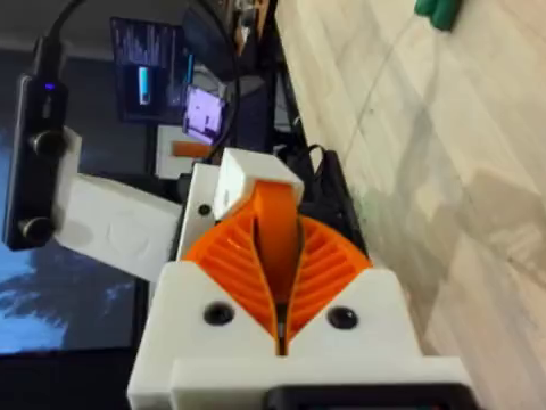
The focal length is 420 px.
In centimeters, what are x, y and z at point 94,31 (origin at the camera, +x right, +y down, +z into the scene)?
(-95.5, -93.2, 221.6)

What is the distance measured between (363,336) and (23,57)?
2703 mm

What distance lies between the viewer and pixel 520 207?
0.243 m

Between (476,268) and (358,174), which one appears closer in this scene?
(476,268)

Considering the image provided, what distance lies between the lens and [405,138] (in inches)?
14.02

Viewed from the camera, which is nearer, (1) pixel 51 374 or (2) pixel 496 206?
(2) pixel 496 206

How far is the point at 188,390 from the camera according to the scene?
4.15 inches

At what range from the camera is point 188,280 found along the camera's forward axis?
0.501 ft

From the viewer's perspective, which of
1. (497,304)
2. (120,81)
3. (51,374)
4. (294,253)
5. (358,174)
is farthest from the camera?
(120,81)

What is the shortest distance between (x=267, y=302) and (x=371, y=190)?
285 mm

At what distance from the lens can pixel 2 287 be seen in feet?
6.186

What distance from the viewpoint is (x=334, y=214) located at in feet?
1.442

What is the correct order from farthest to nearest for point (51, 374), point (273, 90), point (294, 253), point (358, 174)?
point (51, 374)
point (273, 90)
point (358, 174)
point (294, 253)

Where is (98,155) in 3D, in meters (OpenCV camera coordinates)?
(-0.920, -0.261, 2.188)

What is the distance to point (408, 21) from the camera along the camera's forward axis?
0.356 m

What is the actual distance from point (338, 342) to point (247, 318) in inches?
1.22

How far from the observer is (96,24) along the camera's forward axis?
2.182 m

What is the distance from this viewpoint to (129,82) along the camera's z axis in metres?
1.734

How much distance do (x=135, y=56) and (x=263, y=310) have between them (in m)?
1.696

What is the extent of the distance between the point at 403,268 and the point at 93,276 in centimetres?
195.0

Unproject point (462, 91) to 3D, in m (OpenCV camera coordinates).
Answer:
(0.133, -0.080, 0.291)

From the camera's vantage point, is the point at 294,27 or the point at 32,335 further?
the point at 32,335

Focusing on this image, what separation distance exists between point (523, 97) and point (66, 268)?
2.118m
